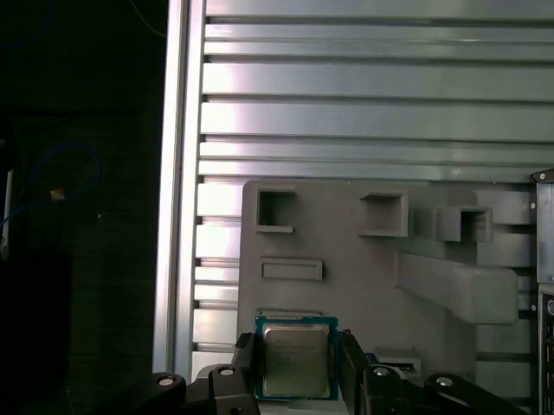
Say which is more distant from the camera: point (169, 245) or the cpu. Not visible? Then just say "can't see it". point (169, 245)
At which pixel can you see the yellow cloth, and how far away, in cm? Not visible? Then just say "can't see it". can't see it
